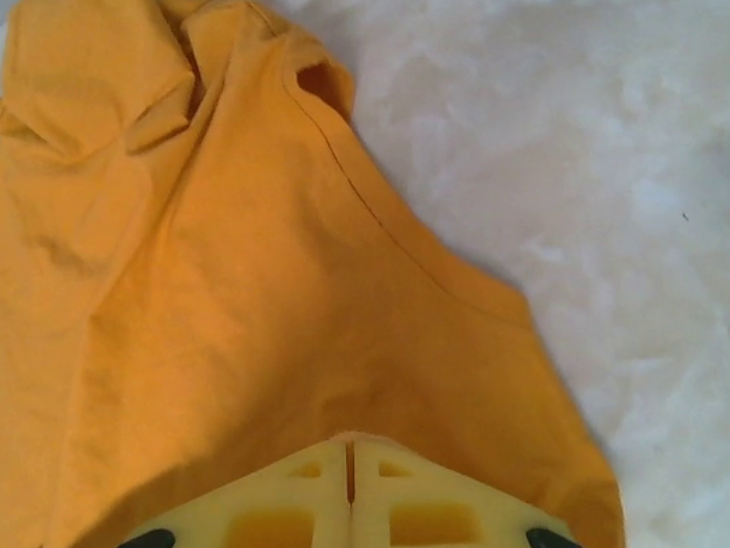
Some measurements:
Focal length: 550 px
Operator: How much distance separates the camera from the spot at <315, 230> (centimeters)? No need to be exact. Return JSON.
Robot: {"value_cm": 29}
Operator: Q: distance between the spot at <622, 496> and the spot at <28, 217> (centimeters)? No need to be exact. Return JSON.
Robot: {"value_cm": 37}
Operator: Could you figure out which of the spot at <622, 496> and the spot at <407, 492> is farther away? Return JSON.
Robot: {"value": "spot at <622, 496>"}
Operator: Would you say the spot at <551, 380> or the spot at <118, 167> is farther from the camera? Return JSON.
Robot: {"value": "spot at <118, 167>"}
